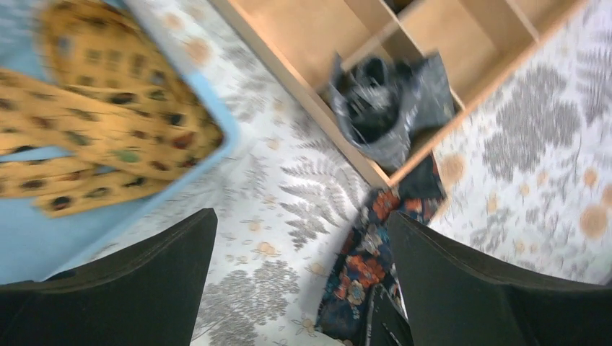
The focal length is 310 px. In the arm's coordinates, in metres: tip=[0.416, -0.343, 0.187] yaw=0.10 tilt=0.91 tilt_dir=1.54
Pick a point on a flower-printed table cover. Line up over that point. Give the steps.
Flower-printed table cover: pixel (523, 158)
Going straight down, the gripper lands at: (278, 199)
Error right in the picture ≈ 0.288 m
Error up in the picture ≈ 0.046 m
Picture right, in the arm's axes = (cos(yaw), sin(yaw)) = (cos(0.10), sin(0.10)) = (0.995, 0.100)
Picture up, in the arm's axes = (-sin(yaw), cos(yaw)) = (-0.100, 0.995)
Move = error right × picture right + error up × picture up = 0.288 × (0.995, 0.100) + 0.046 × (-0.100, 0.995) = (0.282, 0.075) m
New position = tip + move = (0.416, -0.343) + (0.282, 0.075) = (0.698, -0.268) m
Length of the move = √(0.282² + 0.075²) = 0.292 m
Already lined up (within 0.02 m)? 0.292 ≥ 0.02, so no
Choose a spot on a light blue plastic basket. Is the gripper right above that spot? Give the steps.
Light blue plastic basket: pixel (47, 245)
Going straight down, the gripper lands at: (278, 199)
Error right in the picture ≈ -0.218 m
Error up in the picture ≈ -0.043 m
Picture right, in the arm's axes = (cos(yaw), sin(yaw)) = (cos(0.10), sin(0.10)) = (0.995, 0.100)
Picture up, in the arm's axes = (-sin(yaw), cos(yaw)) = (-0.100, 0.995)
Move = error right × picture right + error up × picture up = -0.218 × (0.995, 0.100) + (-0.043) × (-0.100, 0.995) = (-0.213, -0.065) m
New position = tip + move = (0.416, -0.343) + (-0.213, -0.065) = (0.203, -0.408) m
Length of the move = √((-0.213)² + (-0.065)²) = 0.223 m
Lined up (within 0.02 m)? 0.223 ≥ 0.02, so no
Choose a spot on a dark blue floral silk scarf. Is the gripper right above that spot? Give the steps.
Dark blue floral silk scarf: pixel (364, 267)
Going straight down, the gripper lands at: (278, 199)
Error right in the picture ≈ 0.080 m
Error up in the picture ≈ -0.064 m
Picture right, in the arm's axes = (cos(yaw), sin(yaw)) = (cos(0.10), sin(0.10)) = (0.995, 0.100)
Picture up, in the arm's axes = (-sin(yaw), cos(yaw)) = (-0.100, 0.995)
Move = error right × picture right + error up × picture up = 0.080 × (0.995, 0.100) + (-0.064) × (-0.100, 0.995) = (0.086, -0.056) m
New position = tip + move = (0.416, -0.343) + (0.086, -0.056) = (0.502, -0.399) m
Length of the move = √(0.086² + (-0.056)²) = 0.103 m
Lined up (within 0.02 m)? 0.103 ≥ 0.02, so no
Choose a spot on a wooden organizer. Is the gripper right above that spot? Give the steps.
Wooden organizer: pixel (485, 34)
Going straight down, the gripper lands at: (278, 199)
Error right in the picture ≈ 0.232 m
Error up in the picture ≈ 0.186 m
Picture right, in the arm's axes = (cos(yaw), sin(yaw)) = (cos(0.10), sin(0.10)) = (0.995, 0.100)
Picture up, in the arm's axes = (-sin(yaw), cos(yaw)) = (-0.100, 0.995)
Move = error right × picture right + error up × picture up = 0.232 × (0.995, 0.100) + 0.186 × (-0.100, 0.995) = (0.212, 0.208) m
New position = tip + move = (0.416, -0.343) + (0.212, 0.208) = (0.628, -0.135) m
Length of the move = √(0.212² + 0.208²) = 0.297 m
Lined up (within 0.02 m)? 0.297 ≥ 0.02, so no
